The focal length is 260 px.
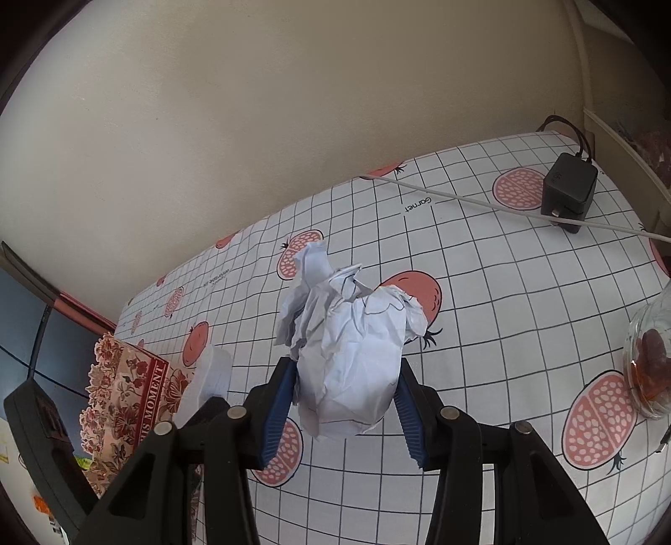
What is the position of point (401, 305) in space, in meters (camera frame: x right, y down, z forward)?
(0.026, 0.004, 0.106)

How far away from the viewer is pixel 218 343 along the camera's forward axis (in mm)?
295

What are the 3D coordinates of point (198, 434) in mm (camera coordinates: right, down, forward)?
(-47, 46, 67)

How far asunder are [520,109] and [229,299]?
500 millimetres

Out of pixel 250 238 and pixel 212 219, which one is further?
pixel 212 219

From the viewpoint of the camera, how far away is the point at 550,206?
14.9 cm

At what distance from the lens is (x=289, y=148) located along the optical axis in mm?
340

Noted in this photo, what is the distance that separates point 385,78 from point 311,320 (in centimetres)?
32.1

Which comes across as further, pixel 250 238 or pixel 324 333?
pixel 250 238

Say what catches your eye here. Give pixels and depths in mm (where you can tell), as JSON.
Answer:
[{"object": "black power adapter", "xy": [568, 188]}, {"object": "white cable", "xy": [461, 198]}, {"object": "crumpled white paper ball", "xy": [347, 348], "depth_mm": 96}, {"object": "floral box", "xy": [129, 390], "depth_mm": 167}, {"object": "glass bowl", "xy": [649, 356]}]

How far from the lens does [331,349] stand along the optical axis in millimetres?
95

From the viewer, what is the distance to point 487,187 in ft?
0.69

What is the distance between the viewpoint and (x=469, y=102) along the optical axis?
0.24m

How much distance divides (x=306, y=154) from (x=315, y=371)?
352 mm

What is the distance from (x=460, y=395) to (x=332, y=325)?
4.35 inches

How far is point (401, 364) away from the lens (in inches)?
4.24

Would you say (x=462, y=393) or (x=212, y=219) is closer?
(x=462, y=393)

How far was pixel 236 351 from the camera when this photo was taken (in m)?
0.27
